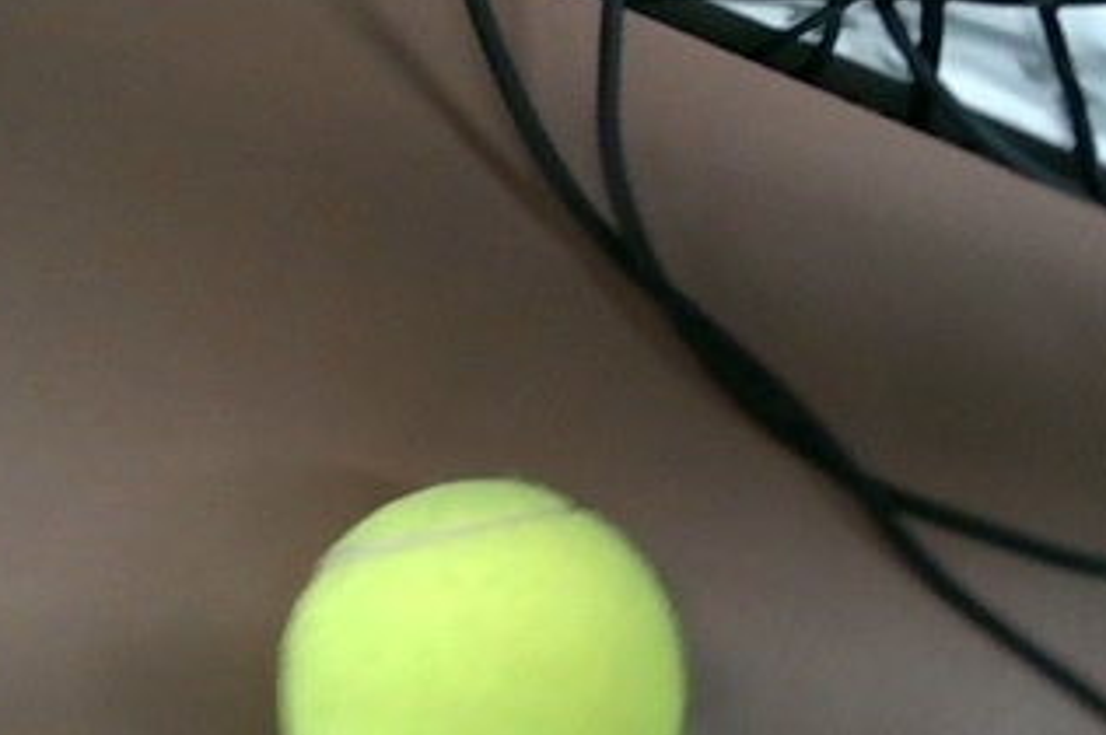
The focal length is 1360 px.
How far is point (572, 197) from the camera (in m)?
0.275
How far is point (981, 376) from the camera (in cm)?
31.0
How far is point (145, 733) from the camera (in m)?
0.237
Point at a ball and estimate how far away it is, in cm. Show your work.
Pixel: (484, 684)
Edges: (278, 687), (684, 687)
Size in pixels = 684 - 278 = 406 px
True size ≈ 6.4 cm
Distance = focal length * true size / size in pixels = 1360 * 6.4 / 406 = 21.4 cm
